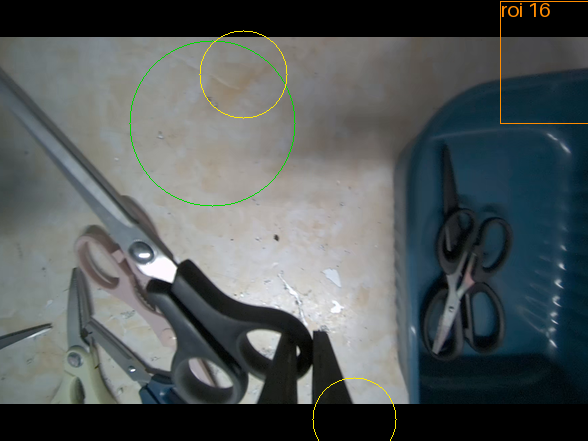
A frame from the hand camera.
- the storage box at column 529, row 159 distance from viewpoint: 17.4 cm
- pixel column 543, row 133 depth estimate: 17.0 cm
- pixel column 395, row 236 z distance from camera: 19.4 cm
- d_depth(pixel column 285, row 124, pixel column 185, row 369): 8.6 cm
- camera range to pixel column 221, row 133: 19.3 cm
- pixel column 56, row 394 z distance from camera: 25.2 cm
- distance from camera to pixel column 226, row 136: 19.3 cm
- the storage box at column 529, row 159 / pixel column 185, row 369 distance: 26.8 cm
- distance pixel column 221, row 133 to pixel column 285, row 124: 5.6 cm
